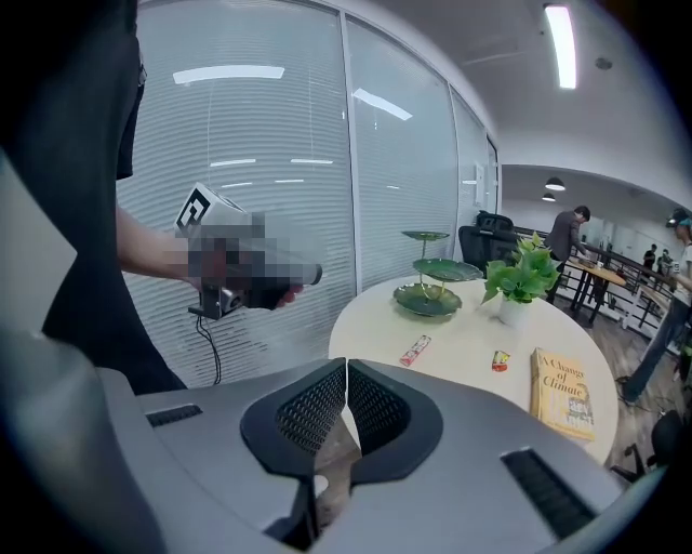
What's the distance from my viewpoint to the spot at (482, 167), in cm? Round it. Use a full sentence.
The range from the camera to the spot at (482, 167) is 139 centimetres.
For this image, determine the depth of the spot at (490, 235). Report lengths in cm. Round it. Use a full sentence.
The range from the camera to the spot at (490, 235) is 89 centimetres.
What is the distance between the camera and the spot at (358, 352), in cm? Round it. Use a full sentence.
The spot at (358, 352) appears at a camera distance of 41 centimetres.
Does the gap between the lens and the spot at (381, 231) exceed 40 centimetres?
Yep
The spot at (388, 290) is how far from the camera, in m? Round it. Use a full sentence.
The z-distance from the camera to the spot at (388, 290) is 0.75 metres.
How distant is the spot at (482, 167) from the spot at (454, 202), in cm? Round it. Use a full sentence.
A string stretched from the spot at (454, 202) to the spot at (482, 167) would measure 104 centimetres.
